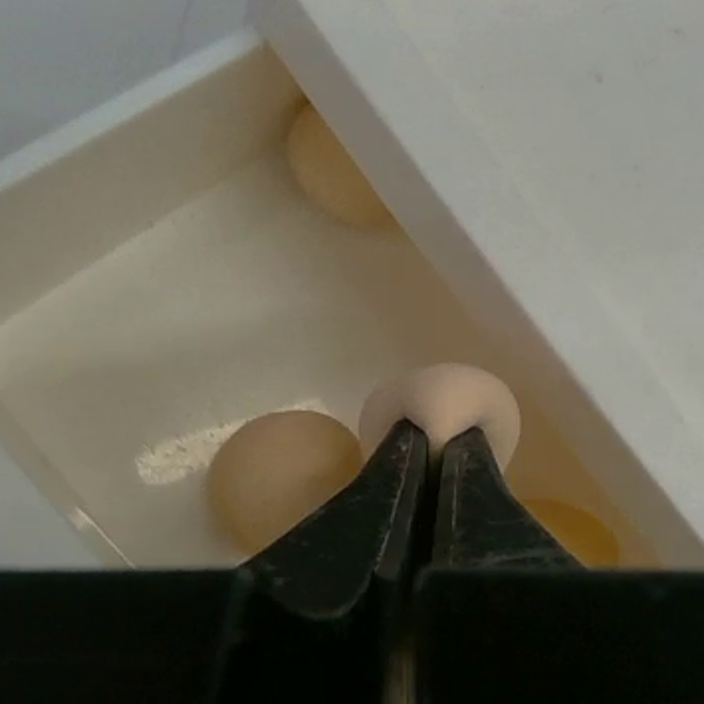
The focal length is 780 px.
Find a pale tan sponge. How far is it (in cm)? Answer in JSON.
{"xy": [447, 399], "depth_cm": 14.4}
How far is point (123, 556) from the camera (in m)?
0.199
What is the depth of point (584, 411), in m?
0.164
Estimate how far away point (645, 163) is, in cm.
19.1
